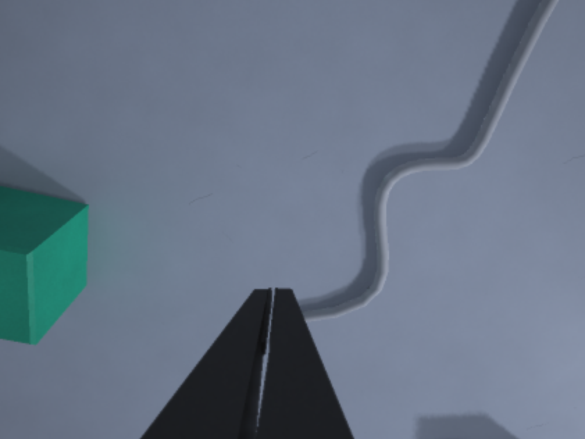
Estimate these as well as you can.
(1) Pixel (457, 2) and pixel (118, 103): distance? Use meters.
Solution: Roughly 0.129 meters
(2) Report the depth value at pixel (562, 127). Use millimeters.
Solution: Roughly 160 millimeters
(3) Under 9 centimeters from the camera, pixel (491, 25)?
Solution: No
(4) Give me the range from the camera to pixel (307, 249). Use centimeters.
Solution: Roughly 18.7 centimeters
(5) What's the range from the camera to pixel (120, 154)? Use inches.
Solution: Roughly 6.8 inches
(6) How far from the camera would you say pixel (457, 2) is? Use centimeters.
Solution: Roughly 14.3 centimeters
